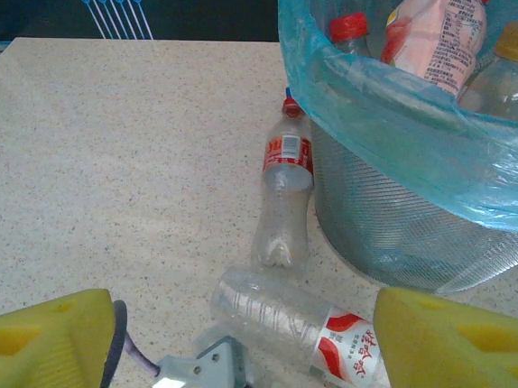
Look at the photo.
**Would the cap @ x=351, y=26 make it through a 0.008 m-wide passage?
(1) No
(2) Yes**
1

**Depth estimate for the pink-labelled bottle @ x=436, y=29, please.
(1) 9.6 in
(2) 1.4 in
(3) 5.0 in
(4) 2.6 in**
1

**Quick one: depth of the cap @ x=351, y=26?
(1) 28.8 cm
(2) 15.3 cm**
1

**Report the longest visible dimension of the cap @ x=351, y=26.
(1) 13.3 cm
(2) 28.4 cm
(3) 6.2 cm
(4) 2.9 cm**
4

